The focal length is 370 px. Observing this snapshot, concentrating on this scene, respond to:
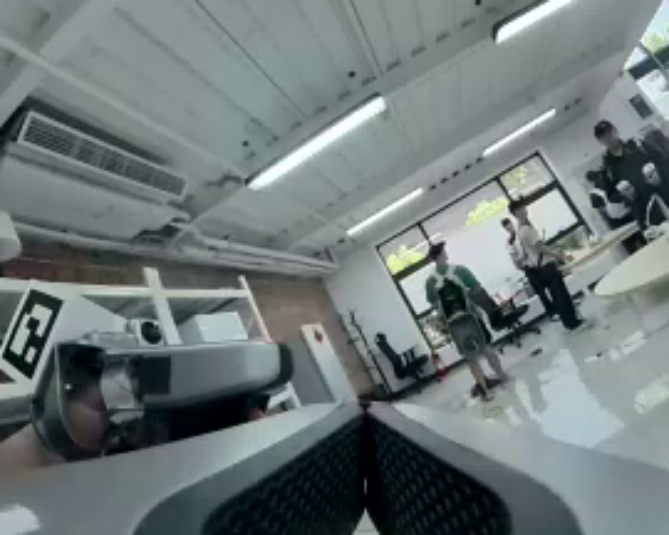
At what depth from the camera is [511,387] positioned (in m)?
3.422

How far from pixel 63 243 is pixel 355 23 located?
247.9 cm

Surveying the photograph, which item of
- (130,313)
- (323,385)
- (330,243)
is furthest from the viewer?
(330,243)

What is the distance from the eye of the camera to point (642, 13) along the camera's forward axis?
2964mm

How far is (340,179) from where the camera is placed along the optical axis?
13.859 ft

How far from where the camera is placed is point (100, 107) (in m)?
1.863

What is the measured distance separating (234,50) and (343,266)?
4.322 m

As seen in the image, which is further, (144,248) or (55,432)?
(144,248)

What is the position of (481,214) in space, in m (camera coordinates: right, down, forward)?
(2.212, -0.773, 5.293)

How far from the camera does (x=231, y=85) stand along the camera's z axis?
7.212 ft

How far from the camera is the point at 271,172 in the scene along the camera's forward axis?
267.6 cm

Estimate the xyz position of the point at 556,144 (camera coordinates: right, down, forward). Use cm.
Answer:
(348.7, -187.9, 505.9)

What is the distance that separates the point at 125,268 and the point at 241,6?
2.120 metres

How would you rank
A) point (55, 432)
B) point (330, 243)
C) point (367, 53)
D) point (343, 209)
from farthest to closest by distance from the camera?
point (330, 243)
point (343, 209)
point (367, 53)
point (55, 432)

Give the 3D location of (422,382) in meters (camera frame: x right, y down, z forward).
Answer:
(1.325, 1.793, 5.600)

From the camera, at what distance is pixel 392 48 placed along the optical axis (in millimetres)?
2473

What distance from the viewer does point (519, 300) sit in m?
5.288

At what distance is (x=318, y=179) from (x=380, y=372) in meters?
3.246

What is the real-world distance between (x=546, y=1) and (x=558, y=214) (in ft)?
12.036

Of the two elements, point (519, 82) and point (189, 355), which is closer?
point (189, 355)

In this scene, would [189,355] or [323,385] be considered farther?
[323,385]

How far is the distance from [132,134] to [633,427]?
336.7 centimetres

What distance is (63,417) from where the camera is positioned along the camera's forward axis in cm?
18.5
